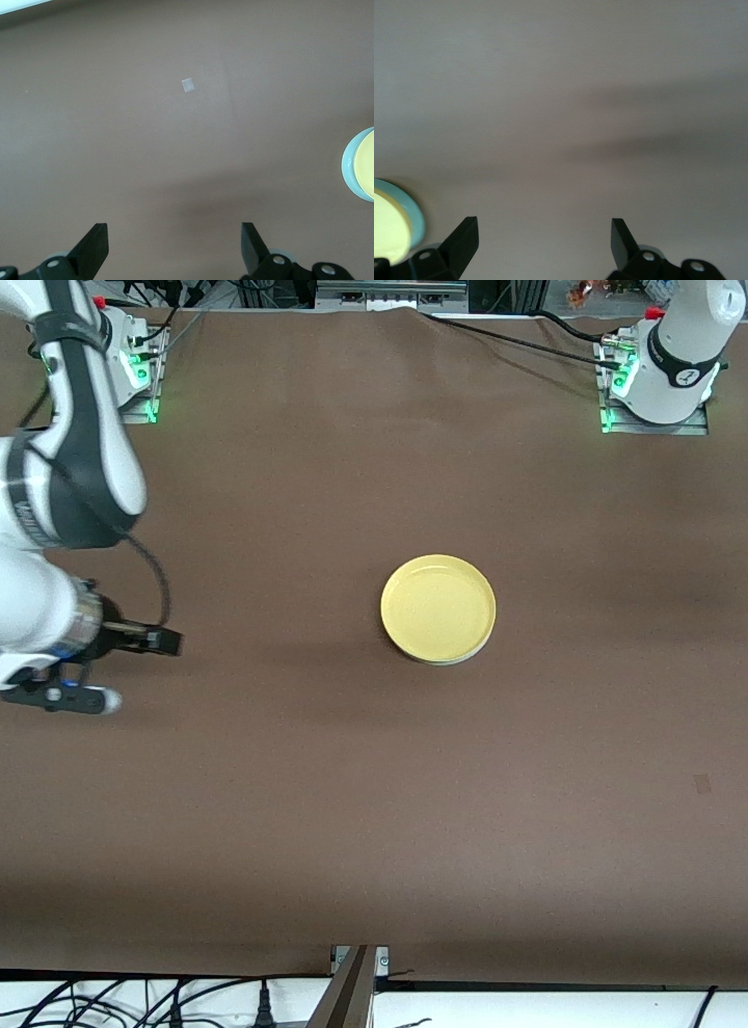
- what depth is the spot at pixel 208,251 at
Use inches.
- 22.3 inches.
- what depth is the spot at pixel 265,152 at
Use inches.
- 21.0 inches.
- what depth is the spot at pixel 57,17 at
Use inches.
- 21.9 inches.
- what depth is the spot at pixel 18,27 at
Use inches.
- 22.3 inches.
